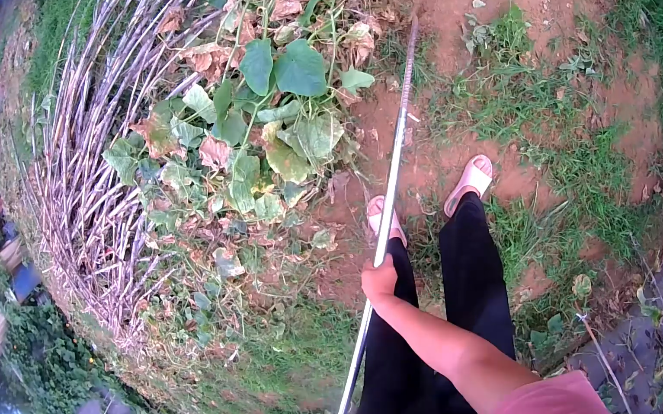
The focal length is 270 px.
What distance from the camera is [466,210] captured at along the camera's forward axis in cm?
76.0

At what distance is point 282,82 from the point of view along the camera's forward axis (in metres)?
0.524

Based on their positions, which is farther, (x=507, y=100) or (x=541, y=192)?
(x=541, y=192)

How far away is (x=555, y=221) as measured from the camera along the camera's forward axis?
86.9cm

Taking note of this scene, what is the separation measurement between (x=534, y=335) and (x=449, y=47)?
1410 millimetres

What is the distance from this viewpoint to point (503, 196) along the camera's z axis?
858 mm

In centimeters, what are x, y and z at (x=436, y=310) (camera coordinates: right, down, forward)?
(46.8, 46.5, 106.1)

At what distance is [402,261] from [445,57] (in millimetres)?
661

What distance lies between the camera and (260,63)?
521 mm

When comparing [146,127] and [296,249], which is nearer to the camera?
[146,127]

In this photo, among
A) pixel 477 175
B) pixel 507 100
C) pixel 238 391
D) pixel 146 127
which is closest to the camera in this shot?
pixel 146 127

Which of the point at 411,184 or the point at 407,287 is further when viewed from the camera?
the point at 411,184

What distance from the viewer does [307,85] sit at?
53.1cm

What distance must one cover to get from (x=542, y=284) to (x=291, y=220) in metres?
1.262

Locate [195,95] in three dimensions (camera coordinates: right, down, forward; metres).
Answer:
(-0.401, -0.329, 0.661)

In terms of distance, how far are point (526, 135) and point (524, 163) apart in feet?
0.390

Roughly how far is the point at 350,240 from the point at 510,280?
0.680 meters

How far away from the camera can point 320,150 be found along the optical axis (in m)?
0.616

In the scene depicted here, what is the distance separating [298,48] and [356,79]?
0.174 m

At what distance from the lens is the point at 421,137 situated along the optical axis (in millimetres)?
804

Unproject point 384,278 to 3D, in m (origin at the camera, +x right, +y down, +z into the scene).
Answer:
(0.107, 0.146, 0.522)

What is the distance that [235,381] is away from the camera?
170.7 cm

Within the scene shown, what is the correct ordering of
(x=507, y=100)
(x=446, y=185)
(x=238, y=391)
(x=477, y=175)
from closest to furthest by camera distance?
(x=507, y=100) → (x=477, y=175) → (x=446, y=185) → (x=238, y=391)
